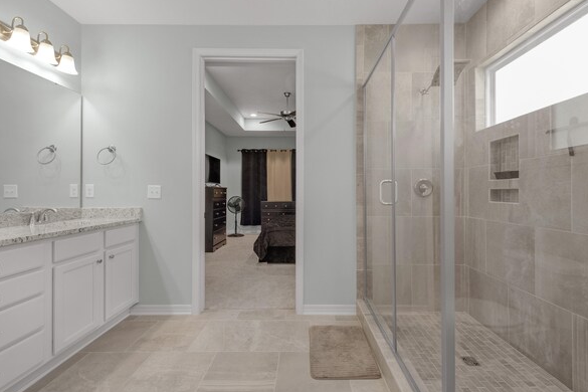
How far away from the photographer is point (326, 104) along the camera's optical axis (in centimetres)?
262

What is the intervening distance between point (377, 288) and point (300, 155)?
128cm

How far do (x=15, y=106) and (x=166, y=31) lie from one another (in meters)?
1.28

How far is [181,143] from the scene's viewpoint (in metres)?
2.65

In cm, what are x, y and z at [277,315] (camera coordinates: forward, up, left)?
(262, -105, 14)

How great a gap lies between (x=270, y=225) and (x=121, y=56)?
2.92m

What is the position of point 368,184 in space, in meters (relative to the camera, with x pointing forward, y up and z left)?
(2.45, 0.10, -0.63)

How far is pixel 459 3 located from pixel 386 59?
0.95 meters

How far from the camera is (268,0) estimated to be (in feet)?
7.54

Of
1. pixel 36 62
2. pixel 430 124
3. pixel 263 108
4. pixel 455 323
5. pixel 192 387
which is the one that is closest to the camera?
pixel 455 323

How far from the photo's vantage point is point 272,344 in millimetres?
2128

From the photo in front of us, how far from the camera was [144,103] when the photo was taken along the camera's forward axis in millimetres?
2658

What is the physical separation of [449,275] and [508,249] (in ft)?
0.94

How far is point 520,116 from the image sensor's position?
1041 millimetres

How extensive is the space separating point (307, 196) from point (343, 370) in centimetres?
137

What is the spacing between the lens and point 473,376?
112cm

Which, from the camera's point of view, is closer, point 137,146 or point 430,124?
point 430,124

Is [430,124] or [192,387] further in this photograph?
[192,387]

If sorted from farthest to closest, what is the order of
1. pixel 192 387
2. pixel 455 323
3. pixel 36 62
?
pixel 36 62
pixel 192 387
pixel 455 323

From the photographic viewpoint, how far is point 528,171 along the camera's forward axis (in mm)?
1063

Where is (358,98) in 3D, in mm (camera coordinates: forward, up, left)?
(2589, 873, -576)

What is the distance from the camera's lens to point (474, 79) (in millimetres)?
1087

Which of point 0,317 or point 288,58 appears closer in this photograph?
point 0,317
